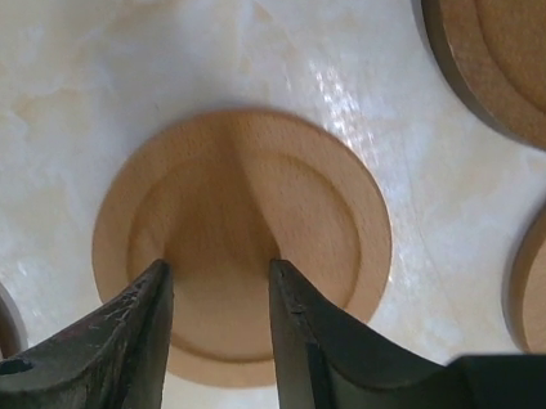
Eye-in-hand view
1. The surface at (201, 124) — depth (millimeters)? A rough figure will do. Tell me briefly.
The depth is 140 millimetres.
2. Estimate the extra distance from the camera to the surface at (177, 283) compared with the surface at (316, 386). Measure in millimeters. A rough figure will do. Tell me briefly.
The surface at (177, 283) sits 80 millimetres further back.
3. What depth would a depth sensor at the camera report for the surface at (7, 319) (millimeters)? A rough figure will do. Tell me briefly.
About 154 millimetres.
4. Is the surface at (63, 72) less than 200 millimetres from the camera?
Yep.
5. For this image, determine the depth of the surface at (90, 167). Measure in millimeters. A rough figure will do. Tell me briefly.
I'd say 144 millimetres.
